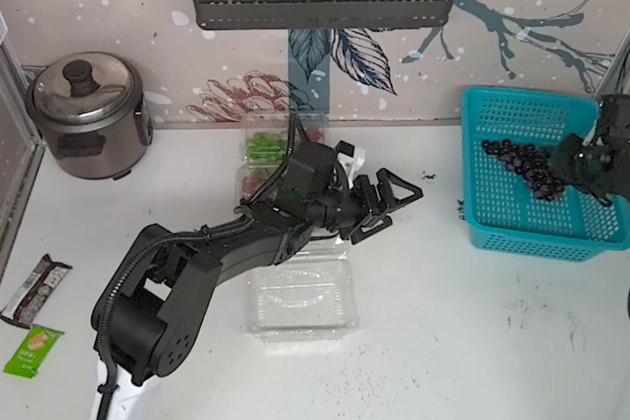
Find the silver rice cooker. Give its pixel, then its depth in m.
(92, 112), 1.014 m
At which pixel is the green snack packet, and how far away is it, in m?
(26, 359), 0.906 m
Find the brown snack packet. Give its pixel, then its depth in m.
(33, 293), 0.972 m
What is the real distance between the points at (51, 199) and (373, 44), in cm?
69.4
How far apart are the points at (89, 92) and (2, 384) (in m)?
0.493
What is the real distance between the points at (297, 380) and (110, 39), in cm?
71.2
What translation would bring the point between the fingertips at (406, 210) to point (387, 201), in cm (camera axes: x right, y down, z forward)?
-4.6, -1.8, -9.5
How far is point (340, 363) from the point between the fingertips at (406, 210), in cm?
26.1
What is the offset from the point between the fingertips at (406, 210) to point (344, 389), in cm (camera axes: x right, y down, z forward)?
-10.2, 26.7, -4.7
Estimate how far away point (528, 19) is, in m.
1.103
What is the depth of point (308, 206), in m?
0.803
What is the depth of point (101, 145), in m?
1.032
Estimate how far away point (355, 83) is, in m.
1.212
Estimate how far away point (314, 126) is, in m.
1.187
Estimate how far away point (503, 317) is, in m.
0.955
